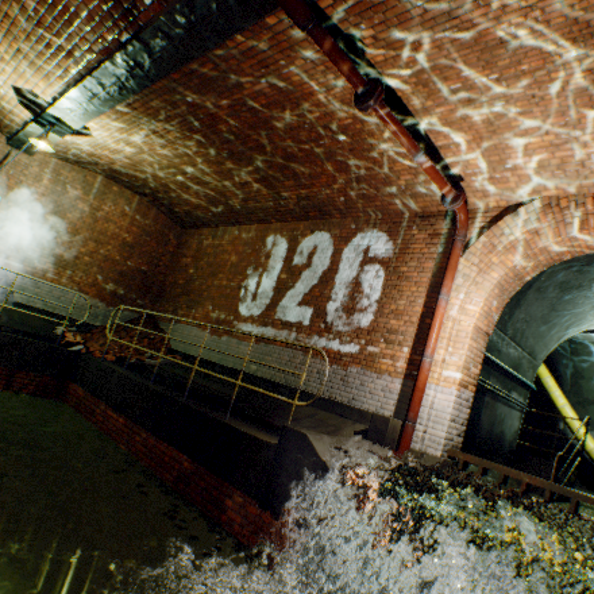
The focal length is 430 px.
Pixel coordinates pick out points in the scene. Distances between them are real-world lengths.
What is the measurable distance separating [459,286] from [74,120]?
7.78m

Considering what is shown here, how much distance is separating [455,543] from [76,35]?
8.19 metres

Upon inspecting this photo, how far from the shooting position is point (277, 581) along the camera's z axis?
4594 millimetres

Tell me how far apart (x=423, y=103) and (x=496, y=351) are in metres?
5.36

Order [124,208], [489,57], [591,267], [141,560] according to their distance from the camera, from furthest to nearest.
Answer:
[124,208] → [591,267] → [141,560] → [489,57]

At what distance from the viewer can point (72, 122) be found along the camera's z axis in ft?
29.3

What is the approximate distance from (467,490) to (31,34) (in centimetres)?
967

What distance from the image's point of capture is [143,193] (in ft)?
43.8

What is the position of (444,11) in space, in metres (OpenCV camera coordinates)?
(1.47, -2.78, 4.30)

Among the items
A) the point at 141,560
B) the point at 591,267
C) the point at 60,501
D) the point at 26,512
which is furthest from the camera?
the point at 26,512

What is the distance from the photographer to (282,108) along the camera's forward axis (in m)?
6.90

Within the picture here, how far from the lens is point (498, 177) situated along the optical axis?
6381mm

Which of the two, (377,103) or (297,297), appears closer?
(377,103)

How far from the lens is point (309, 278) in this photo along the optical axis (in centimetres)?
946

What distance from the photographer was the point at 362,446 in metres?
5.61

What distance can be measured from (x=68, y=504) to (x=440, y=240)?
28.4 feet

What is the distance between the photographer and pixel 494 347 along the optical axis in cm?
863

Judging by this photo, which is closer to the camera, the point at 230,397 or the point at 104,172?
the point at 230,397

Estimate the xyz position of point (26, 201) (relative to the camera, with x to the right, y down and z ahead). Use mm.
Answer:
(-6856, -2389, 11844)

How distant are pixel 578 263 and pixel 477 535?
575cm

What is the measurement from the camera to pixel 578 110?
492 cm

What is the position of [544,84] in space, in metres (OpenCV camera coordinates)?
(2.80, -2.38, 4.79)

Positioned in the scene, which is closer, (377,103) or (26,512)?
(377,103)
